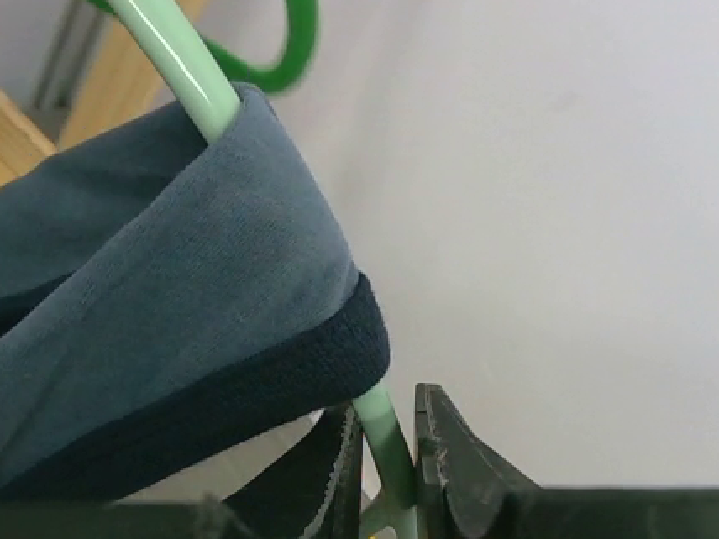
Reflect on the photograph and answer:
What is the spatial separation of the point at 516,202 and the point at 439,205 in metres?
0.066

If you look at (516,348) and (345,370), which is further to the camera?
(516,348)

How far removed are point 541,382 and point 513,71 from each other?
239 millimetres

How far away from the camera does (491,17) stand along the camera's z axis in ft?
1.561

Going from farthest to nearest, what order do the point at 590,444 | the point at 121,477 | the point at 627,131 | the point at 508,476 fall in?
the point at 590,444
the point at 627,131
the point at 121,477
the point at 508,476

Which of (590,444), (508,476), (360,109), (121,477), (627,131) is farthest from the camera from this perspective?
(360,109)

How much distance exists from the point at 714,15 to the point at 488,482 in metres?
0.410

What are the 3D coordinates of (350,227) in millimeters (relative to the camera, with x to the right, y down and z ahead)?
(-7, -36, 591)

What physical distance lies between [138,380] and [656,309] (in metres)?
0.419

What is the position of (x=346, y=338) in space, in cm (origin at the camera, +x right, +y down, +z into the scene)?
(-0.2, 1.2, 11.5)

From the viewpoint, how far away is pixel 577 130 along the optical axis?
18.08 inches

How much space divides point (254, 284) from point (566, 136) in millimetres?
399

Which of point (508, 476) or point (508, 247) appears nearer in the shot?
point (508, 476)

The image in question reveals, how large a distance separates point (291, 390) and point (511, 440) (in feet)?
1.541

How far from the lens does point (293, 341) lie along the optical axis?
11.4 centimetres

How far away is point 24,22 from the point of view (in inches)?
25.92

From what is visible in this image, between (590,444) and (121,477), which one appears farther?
(590,444)

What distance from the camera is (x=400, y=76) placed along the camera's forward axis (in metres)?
0.528

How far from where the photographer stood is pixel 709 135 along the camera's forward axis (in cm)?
41.2

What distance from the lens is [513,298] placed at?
51.6 centimetres

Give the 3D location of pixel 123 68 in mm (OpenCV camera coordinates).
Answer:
(-166, -141, 489)

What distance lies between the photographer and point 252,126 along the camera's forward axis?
11.3 cm

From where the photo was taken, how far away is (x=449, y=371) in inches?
22.24
